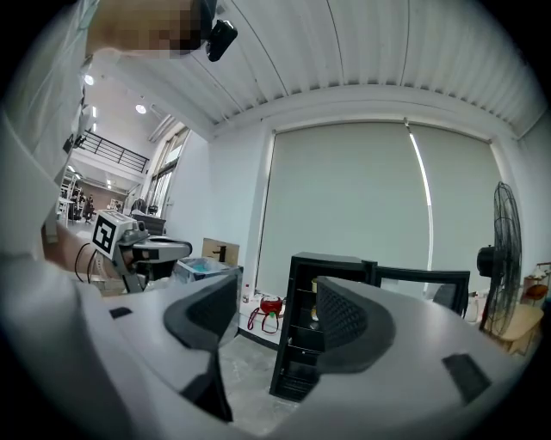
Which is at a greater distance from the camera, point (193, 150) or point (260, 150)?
point (193, 150)
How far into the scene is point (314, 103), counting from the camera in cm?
128cm
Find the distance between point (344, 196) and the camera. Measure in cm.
120cm
